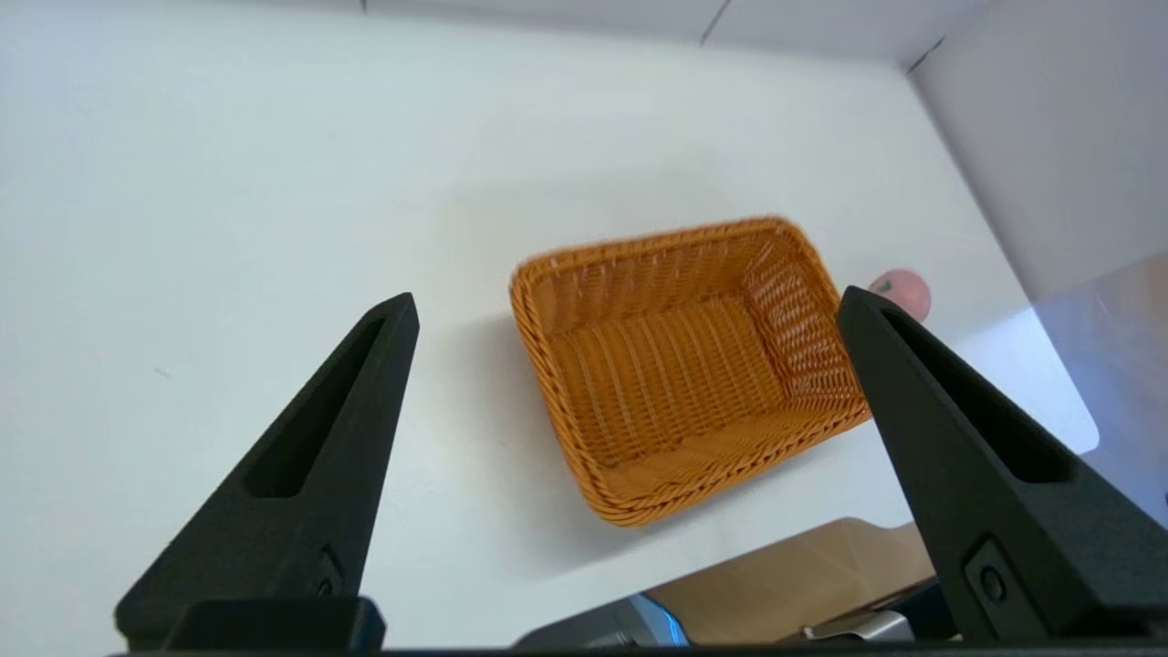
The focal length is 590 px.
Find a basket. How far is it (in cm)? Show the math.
Pixel: (640, 245)
Opposite edges: (651, 234), (739, 483)
Span in the image = √((739 - 651)² + (483 - 234)²) = 264 px
Physical span ≈ 20.3 cm
Distance from the camera = focal length · physical span / span in the image = 590 · 20.3 / 264 = 45.4 cm
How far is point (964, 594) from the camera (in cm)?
8.5
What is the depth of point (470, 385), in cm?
47.0
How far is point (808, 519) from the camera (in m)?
0.536
